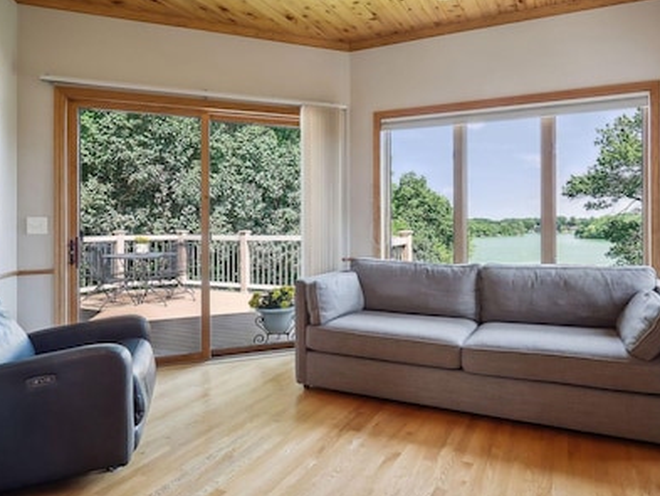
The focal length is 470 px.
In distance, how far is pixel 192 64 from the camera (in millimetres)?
3776

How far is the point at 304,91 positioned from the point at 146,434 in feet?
9.21

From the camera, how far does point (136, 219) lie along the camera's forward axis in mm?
3865

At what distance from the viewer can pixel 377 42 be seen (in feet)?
13.1

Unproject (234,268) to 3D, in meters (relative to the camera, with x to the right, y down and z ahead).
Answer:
(-0.84, 0.17, 4.40)

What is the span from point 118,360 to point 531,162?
9.89 feet

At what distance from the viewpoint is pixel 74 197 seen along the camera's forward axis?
3.67 metres

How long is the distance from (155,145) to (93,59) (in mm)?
719

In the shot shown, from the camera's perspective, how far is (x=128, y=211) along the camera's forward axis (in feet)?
12.6

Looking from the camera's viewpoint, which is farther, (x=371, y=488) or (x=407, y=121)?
(x=407, y=121)

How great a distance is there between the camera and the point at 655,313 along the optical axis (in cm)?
219

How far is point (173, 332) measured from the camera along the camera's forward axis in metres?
4.11

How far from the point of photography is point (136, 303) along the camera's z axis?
4.08m

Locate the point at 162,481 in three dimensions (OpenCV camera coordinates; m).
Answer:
(-0.72, 1.02, 2.24)

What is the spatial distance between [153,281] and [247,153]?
51.2 inches

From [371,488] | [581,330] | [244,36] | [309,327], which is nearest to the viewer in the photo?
[371,488]

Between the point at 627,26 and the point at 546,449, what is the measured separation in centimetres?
282

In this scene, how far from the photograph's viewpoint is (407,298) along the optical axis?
342cm

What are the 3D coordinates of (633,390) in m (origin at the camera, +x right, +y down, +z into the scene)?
(1.53, 0.71, 2.26)

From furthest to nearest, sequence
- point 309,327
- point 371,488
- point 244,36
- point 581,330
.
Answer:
point 244,36, point 309,327, point 581,330, point 371,488

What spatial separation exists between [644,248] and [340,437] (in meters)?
2.45

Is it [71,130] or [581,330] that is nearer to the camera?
[581,330]
